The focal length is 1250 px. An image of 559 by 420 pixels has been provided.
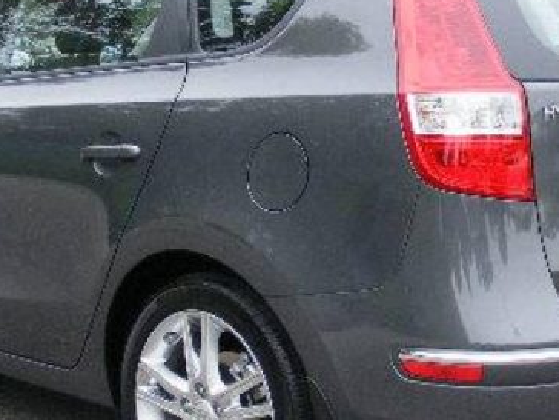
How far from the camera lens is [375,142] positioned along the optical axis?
283 cm

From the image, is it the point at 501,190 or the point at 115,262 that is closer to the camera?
the point at 501,190

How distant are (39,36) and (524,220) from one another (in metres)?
1.73

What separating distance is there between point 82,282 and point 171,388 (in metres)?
0.42

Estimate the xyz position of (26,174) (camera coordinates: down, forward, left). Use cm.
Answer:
(-10, 364, 73)

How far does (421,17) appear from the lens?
290cm

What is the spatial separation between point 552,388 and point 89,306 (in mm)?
1350

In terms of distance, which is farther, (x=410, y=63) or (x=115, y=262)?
(x=115, y=262)

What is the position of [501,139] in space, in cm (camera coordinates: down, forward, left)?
(-16, 280, -49)

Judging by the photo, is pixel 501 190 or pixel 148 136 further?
pixel 148 136

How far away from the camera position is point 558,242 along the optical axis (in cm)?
284

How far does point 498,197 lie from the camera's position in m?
2.79

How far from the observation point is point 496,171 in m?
2.79

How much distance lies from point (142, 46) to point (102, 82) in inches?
6.0

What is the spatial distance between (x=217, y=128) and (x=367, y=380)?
0.74 metres

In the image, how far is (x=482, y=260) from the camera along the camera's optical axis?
2.76 meters

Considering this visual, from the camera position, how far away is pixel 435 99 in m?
2.81

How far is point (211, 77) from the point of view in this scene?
3.21 m

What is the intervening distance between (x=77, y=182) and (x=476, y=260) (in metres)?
1.24

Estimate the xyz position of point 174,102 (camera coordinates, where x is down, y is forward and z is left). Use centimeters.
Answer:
(-28, 326, 27)

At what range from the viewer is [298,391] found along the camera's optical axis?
3.00 meters
